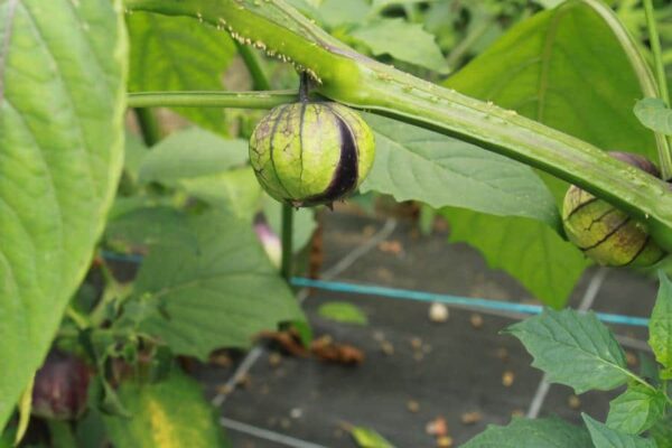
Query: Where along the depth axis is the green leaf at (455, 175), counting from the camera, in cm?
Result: 50.9
